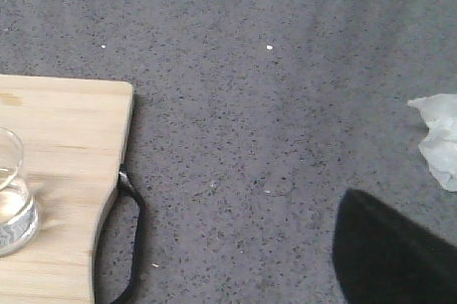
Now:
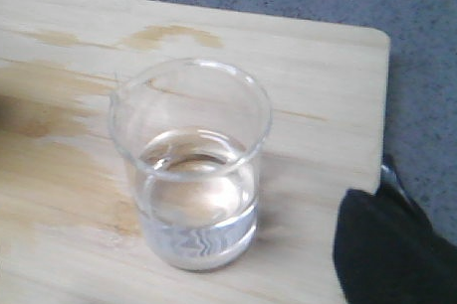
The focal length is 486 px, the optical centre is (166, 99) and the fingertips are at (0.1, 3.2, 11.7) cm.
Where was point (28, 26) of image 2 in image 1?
out of view
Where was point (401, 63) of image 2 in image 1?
[146, 101]
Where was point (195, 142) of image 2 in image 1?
out of view
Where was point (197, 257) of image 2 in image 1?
out of view
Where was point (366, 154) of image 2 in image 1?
[109, 167]
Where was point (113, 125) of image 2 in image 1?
out of view
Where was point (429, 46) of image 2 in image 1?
[164, 88]
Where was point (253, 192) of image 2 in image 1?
[27, 199]
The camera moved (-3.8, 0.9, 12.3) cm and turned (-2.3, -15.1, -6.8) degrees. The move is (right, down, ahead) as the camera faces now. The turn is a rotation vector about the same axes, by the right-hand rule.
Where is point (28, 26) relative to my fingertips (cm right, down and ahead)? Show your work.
In image 1: out of view, so can't triangulate
Depth ≈ 28.8 cm
Right of the camera = (x − centre x) × depth ÷ focal length = (28 − 166) × 28.8 ÷ 486 = -8.2 cm
Down from the camera = (y − centre y) × depth ÷ focal length = (26 − 99) × 28.8 ÷ 486 = -4.3 cm
From the fingertips = (right, down, depth) − fingertips = (-8.2, -4.3, 28.8) − (0.1, 3.2, 11.7) = (-8.3, -7.5, 17.1) cm
Between the fingers? no
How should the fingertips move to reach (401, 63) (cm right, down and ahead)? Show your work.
In image 1: (146, 101)
Lens distortion: small
Corrected for the turn = (146, 101) rotated by (2.3, 15.1, 6.8) degrees = (277, 87)
Shift in x = 277 − 401 = -124 px
Pixels from centre = 277 − 166 = 111 px
Depth = (focal length × move right − pixels from centre × move ahead) ÷ shift = (486 × (-3.8) − 111 × 12.3) ÷ (-124) = (-1846.8 − 1365.3) ÷ (-124) = -3212.1 ÷ (-124) = 25.9 cm
Right of the camera = (x − centre x) × depth ÷ focal length = (401 − 166) × 25.9 ÷ 486 = 12.5 cm
Down from the camera = (y − centre y) × depth ÷ focal length = (63 − 99) × 25.9 ÷ 486 = -1.9 cm
From the fingertips = (right, down, depth) − fingertips = (12.5, -1.9, 25.9) − (0.1, 3.2, 11.7) = (12.4, -5.1, 14.2) cm
Between the fingers? no
